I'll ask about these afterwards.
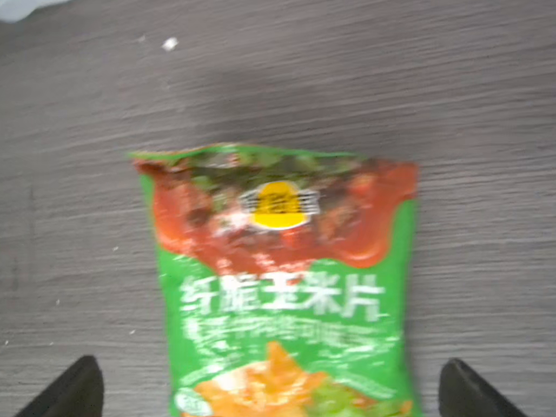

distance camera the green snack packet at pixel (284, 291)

Approximately 16 centimetres.

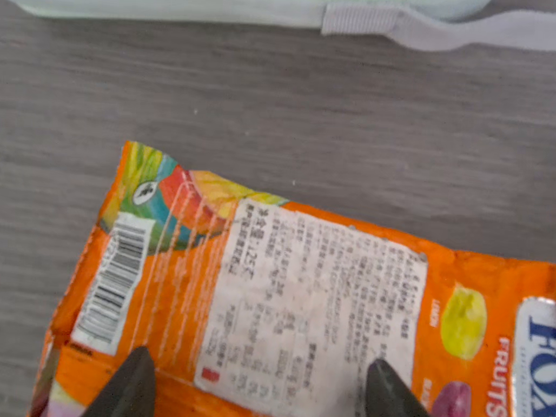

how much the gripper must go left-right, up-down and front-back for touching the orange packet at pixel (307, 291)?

Right 1 centimetre, then up 2 centimetres, then forward 1 centimetre.

